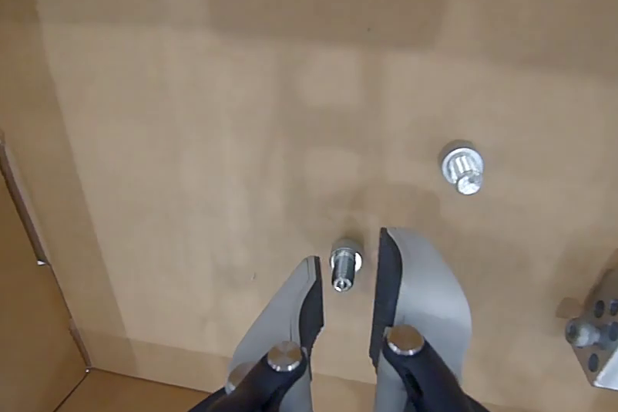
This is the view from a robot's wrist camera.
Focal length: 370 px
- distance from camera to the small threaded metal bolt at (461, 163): 10.9 cm.
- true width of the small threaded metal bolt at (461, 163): 1.2 cm.
